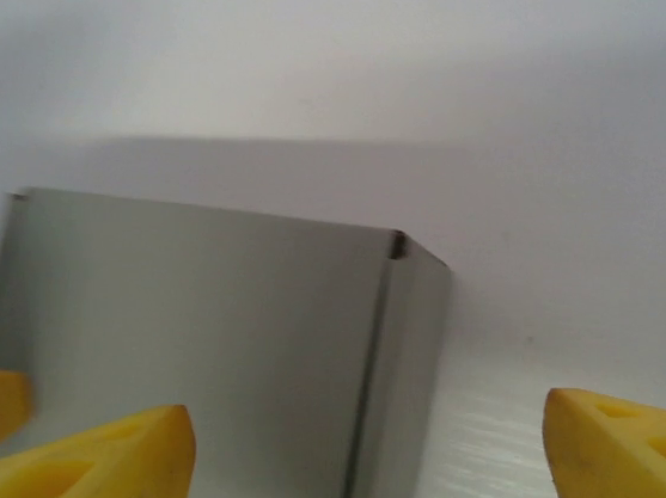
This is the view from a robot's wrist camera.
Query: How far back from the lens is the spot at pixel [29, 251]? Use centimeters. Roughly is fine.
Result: ~16 cm.
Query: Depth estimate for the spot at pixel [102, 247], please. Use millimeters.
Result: ~145 mm.
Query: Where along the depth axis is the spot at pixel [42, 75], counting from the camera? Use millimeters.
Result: ~247 mm.
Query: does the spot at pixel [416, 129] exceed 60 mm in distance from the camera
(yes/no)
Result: Yes.
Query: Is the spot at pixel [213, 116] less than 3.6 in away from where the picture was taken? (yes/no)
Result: No.
